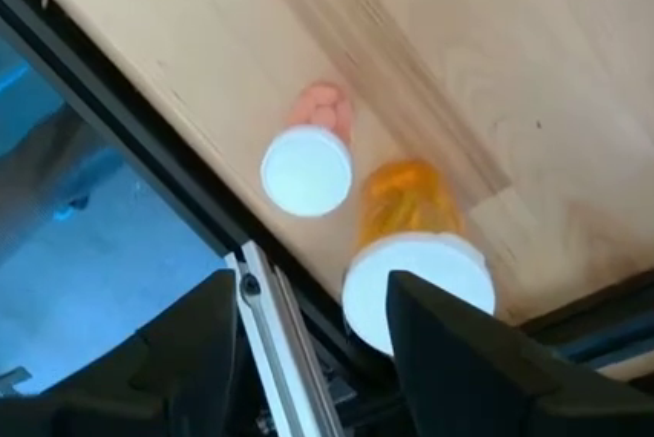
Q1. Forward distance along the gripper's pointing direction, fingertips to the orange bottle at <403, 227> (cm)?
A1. Roughly 4.1 centimetres.

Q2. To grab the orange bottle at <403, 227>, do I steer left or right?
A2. Confirmed: right.

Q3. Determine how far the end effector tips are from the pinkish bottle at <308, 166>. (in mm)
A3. 40 millimetres from the fingertips.

